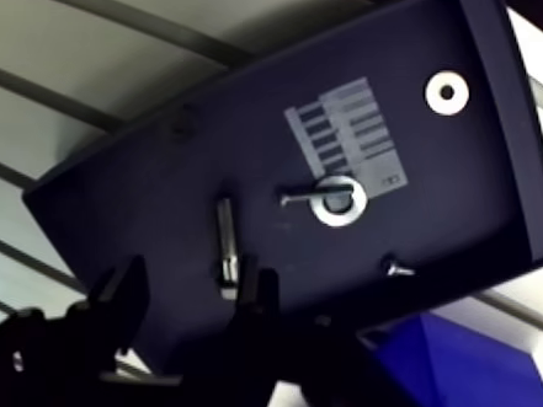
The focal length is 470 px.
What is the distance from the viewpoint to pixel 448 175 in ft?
0.635

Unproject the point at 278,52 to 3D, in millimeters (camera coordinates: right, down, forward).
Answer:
(2, -52, 157)

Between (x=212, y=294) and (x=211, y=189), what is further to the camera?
(x=212, y=294)

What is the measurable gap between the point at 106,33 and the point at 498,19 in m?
0.156

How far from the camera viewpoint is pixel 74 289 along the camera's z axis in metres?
0.251

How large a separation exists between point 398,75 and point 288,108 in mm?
46

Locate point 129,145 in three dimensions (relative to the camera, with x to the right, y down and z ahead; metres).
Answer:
(-0.062, -0.026, 0.202)

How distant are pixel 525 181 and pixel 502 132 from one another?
0.023 m

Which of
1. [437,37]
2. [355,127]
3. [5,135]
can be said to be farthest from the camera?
[5,135]

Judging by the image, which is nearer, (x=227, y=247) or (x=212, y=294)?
(x=227, y=247)

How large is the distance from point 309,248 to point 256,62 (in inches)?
3.70

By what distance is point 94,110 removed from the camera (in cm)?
20.6

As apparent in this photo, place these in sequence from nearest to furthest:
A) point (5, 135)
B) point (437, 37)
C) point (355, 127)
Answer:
point (437, 37) < point (355, 127) < point (5, 135)

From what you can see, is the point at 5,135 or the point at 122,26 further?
the point at 5,135

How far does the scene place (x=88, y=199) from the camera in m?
0.215

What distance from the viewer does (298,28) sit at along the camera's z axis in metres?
0.179

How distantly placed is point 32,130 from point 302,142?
5.18 inches

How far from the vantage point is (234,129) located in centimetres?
19.4

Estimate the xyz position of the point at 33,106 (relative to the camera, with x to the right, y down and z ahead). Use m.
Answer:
(-0.114, -0.048, 0.204)

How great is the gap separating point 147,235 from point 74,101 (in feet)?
0.242

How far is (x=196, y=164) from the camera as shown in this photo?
203 mm

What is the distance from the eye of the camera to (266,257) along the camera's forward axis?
220mm

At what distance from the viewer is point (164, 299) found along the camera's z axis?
0.780 feet
